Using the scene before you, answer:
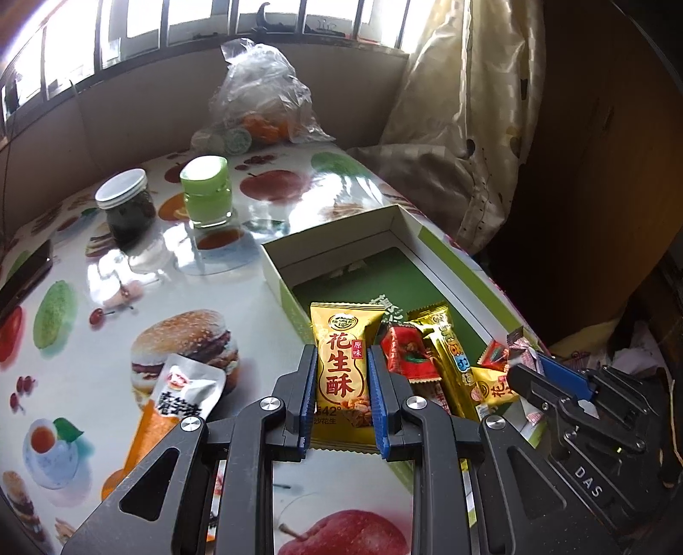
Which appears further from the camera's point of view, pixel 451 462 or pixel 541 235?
pixel 541 235

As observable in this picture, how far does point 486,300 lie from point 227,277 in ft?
0.75

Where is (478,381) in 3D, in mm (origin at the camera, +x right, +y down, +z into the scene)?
(101, 69, 163)

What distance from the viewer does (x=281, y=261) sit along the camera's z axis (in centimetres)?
21.7

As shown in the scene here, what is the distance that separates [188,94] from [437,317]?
1.796ft

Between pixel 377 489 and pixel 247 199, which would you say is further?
pixel 247 199

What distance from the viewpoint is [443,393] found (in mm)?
156

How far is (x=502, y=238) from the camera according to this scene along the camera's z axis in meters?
0.72

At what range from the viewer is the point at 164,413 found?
131 mm

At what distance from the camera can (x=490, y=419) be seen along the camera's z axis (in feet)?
0.21

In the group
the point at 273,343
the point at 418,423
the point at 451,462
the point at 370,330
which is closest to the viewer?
the point at 451,462

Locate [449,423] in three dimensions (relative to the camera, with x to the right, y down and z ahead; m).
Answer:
(0.033, 0.041, 0.067)

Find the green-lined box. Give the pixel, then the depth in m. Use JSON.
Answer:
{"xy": [431, 239], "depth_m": 0.235}

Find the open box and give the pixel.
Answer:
[273, 264]

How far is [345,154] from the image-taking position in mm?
405

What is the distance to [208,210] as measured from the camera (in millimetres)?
238

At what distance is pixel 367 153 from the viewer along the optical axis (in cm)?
58.1

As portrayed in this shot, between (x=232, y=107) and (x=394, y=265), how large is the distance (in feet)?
1.13

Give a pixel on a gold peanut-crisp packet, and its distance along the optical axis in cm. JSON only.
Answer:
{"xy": [341, 367], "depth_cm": 10.7}

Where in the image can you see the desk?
[106,299]

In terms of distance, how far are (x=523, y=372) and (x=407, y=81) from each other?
2.217 feet
